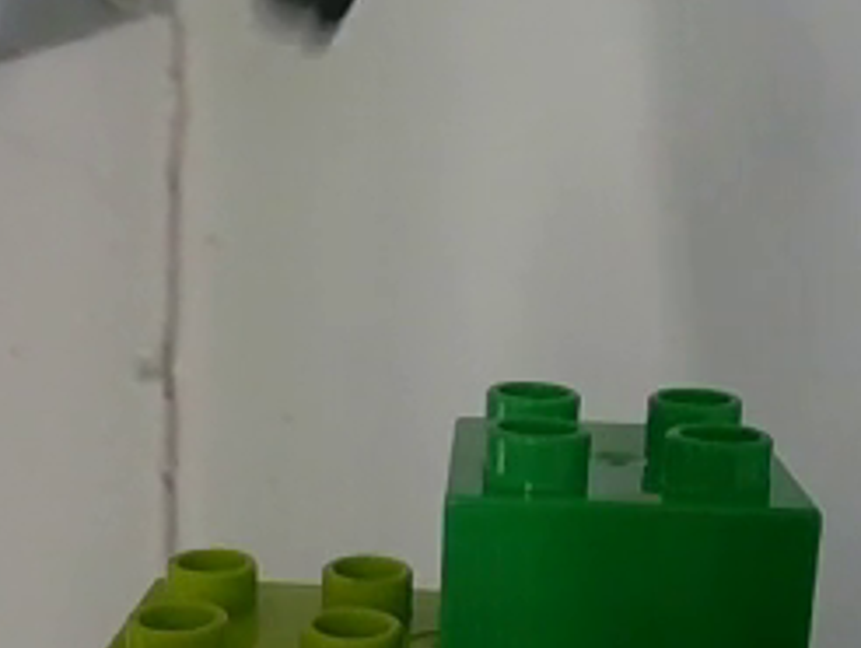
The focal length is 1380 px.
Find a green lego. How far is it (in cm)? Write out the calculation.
Location: (624, 562)
Edge pixels: (447, 545), (818, 559)
Size in pixels = √((818 - 447)² + (559 - 545)²) = 371 px
Real size ≈ 3.1 cm
Distance = focal length · real size / size in pixels = 1380 · 3.1 / 371 = 11.5 cm
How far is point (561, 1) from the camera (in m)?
0.40
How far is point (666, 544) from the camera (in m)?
0.12
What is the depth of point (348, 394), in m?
0.40
